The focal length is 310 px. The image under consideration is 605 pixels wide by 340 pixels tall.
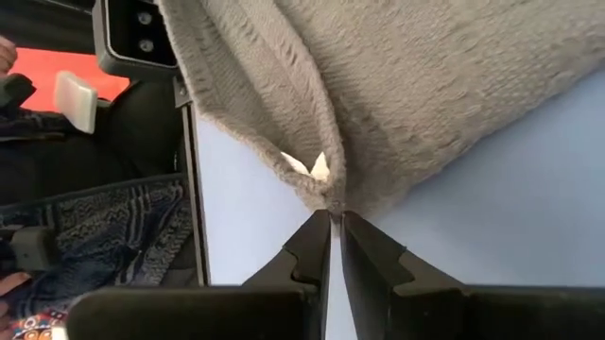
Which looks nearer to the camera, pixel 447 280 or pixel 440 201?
pixel 447 280

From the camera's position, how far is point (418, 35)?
4.84 inches

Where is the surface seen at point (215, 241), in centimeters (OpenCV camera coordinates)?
(-6.2, 5.0, 21.8)

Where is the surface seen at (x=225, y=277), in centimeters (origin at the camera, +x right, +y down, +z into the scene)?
(-5.3, 7.3, 21.1)

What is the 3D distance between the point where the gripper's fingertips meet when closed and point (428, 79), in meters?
0.068

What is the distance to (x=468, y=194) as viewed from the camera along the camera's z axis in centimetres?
12.4

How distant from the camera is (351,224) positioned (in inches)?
3.53

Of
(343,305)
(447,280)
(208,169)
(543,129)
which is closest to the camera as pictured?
(447,280)

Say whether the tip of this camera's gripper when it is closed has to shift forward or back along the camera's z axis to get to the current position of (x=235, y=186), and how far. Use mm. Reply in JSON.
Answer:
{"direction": "forward", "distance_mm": 93}

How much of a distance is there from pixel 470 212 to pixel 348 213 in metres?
0.058

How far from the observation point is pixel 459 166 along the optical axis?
0.413 ft

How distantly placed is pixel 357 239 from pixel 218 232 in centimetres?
15.6

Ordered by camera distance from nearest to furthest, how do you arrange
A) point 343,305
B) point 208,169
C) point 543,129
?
point 543,129, point 343,305, point 208,169

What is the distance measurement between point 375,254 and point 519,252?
77 millimetres

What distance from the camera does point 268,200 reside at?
0.183m

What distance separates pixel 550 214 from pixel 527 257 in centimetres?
1.7

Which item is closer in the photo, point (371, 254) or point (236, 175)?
point (371, 254)

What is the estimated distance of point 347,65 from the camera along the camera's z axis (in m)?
0.141

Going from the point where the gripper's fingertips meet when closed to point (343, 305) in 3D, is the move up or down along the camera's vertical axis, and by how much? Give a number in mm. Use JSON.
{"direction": "down", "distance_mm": 53}

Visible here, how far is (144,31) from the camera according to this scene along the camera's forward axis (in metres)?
0.211

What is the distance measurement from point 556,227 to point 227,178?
0.174 m

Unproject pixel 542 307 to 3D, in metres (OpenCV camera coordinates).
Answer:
(0.027, 0.015, 0.033)

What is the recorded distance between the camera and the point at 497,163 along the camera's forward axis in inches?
4.62

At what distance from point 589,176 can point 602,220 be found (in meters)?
0.015

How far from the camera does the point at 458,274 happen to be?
126 mm

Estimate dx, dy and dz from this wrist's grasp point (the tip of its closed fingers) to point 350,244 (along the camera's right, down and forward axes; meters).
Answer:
(0.003, 0.001, -0.026)
